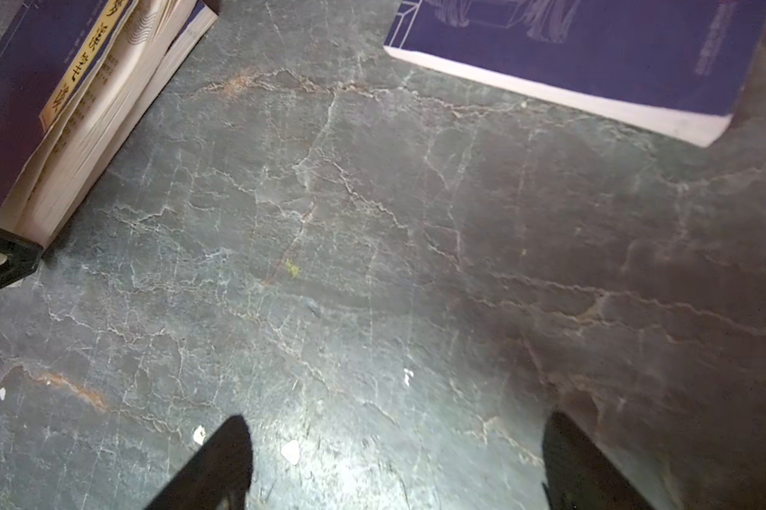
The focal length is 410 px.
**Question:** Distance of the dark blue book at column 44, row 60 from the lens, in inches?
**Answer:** 9.9 in

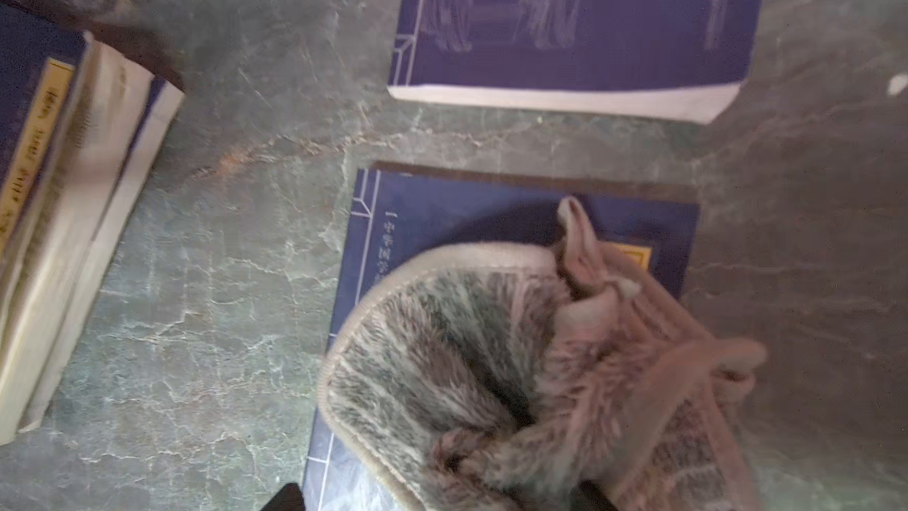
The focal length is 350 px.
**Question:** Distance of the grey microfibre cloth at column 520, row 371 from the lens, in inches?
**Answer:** 4.7 in

